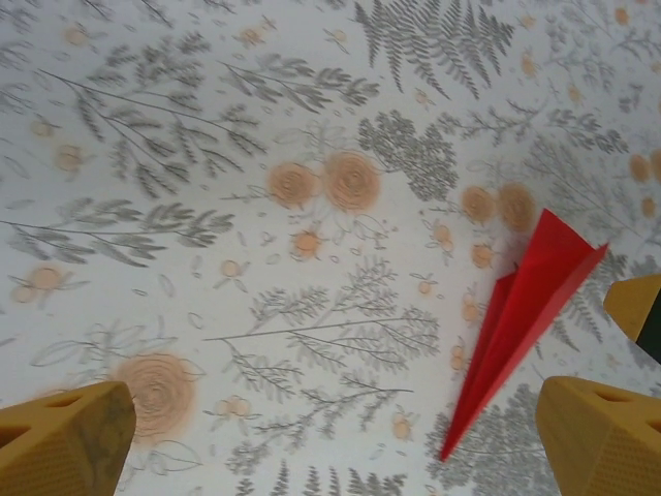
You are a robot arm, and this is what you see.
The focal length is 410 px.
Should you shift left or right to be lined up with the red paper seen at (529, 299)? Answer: right
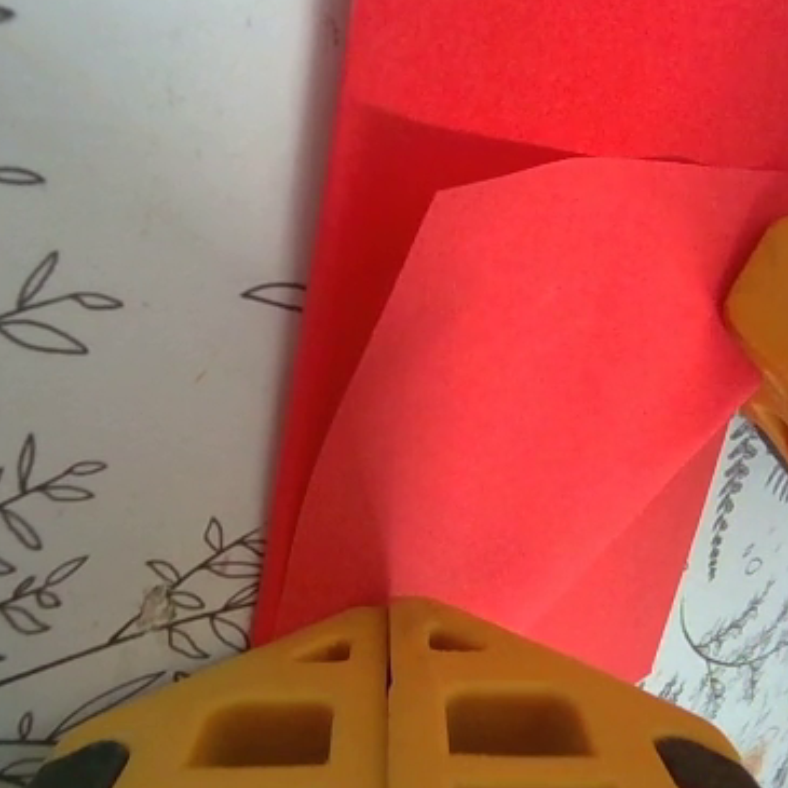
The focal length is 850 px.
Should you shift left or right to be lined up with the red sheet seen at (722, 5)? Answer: right
